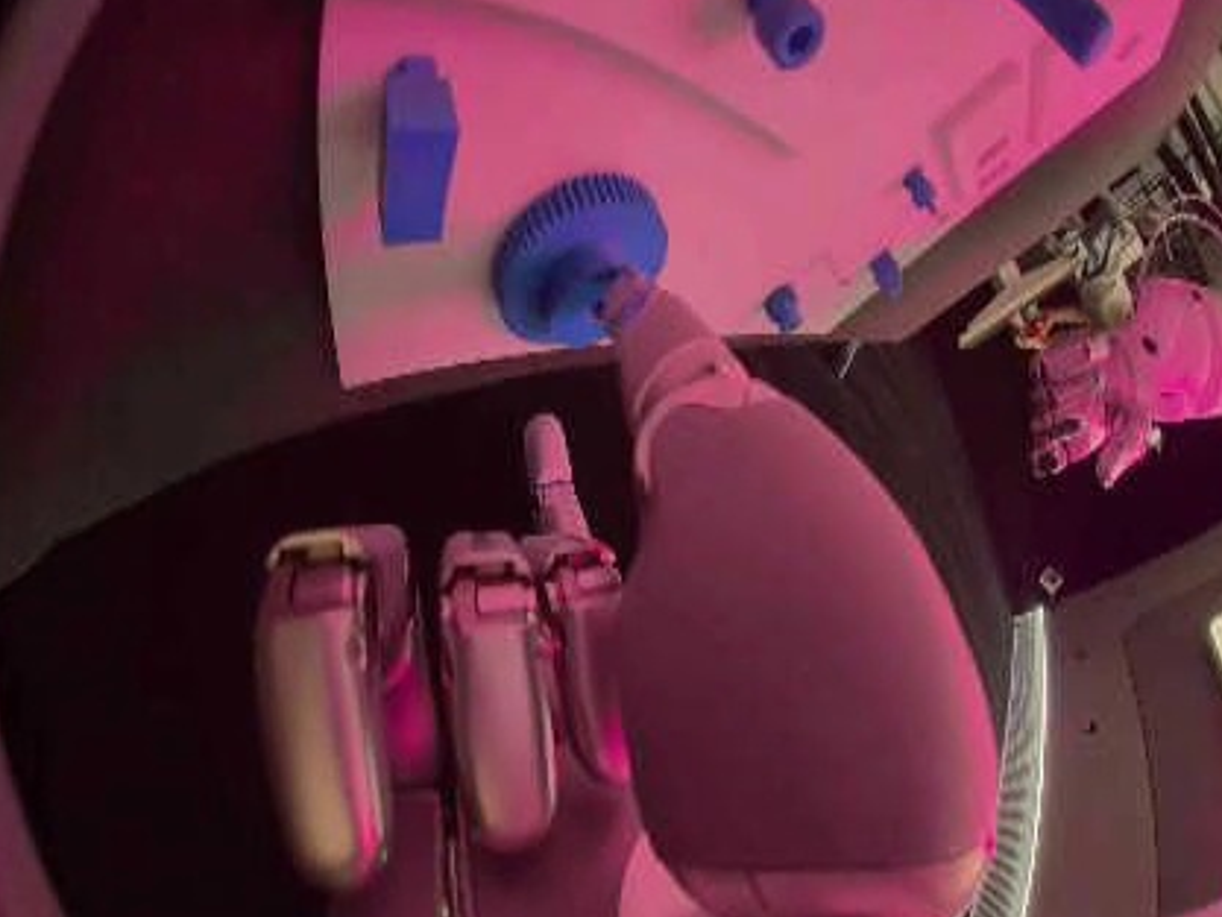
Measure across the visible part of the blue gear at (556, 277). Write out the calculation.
Physical size: about 5.5 cm
Edges: (511, 328), (641, 185)
Size in the image = sqrt((641 - 511)^2 + (328 - 185)^2) = 193 px
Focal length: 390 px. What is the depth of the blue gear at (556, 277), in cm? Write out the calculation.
Depth = focal length * physical size / size in the image = 390 * 5.5 / 193 = 11.1 cm
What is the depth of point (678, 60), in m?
0.065
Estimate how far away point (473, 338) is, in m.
0.134
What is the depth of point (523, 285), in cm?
10.9
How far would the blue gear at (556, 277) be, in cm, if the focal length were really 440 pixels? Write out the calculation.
Depth = focal length * physical size / size in the image = 440 * 5.5 / 193 = 12.5 cm
